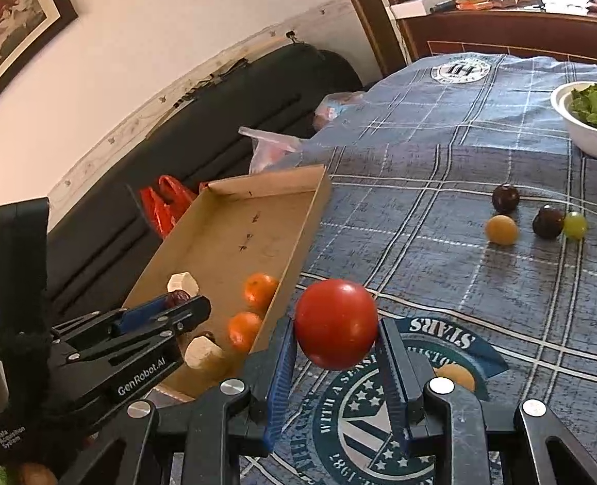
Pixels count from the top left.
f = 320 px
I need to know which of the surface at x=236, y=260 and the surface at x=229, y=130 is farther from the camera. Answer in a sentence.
Comparing how far the surface at x=236, y=260 and the surface at x=229, y=130 are from the camera, the farther is the surface at x=229, y=130.

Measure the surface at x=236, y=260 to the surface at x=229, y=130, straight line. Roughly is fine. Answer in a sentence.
The segment joining the surface at x=236, y=260 and the surface at x=229, y=130 has a length of 0.95 meters.

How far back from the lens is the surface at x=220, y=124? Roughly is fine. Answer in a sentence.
The distance from the camera to the surface at x=220, y=124 comes out to 1.17 meters.

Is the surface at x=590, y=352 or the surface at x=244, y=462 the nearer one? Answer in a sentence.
Between the surface at x=590, y=352 and the surface at x=244, y=462, the lens is nearest to the surface at x=590, y=352.

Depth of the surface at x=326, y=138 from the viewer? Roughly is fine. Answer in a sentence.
In camera coordinates, the surface at x=326, y=138 has a depth of 0.52 meters.

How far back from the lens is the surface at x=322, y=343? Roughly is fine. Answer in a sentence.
The surface at x=322, y=343 lies at roughly 0.11 meters from the camera.

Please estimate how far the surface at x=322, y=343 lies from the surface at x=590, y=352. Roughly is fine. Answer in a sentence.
The real-world distance between the surface at x=322, y=343 and the surface at x=590, y=352 is approximately 0.19 meters.

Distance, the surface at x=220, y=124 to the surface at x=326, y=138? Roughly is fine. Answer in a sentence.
The segment joining the surface at x=220, y=124 and the surface at x=326, y=138 has a length of 0.80 meters.

